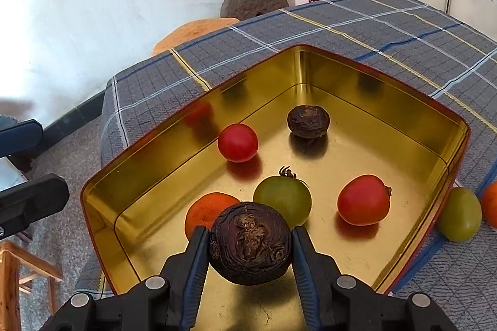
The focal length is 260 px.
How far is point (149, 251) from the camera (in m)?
0.173
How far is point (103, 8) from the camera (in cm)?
106.6
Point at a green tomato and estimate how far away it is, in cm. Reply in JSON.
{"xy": [283, 199], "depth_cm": 14.8}
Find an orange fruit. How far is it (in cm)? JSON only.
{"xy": [207, 208], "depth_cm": 15.0}
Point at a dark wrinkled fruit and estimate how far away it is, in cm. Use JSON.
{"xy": [308, 122], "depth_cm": 19.7}
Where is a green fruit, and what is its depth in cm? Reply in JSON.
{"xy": [460, 213], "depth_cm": 11.9}
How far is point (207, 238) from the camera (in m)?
0.112
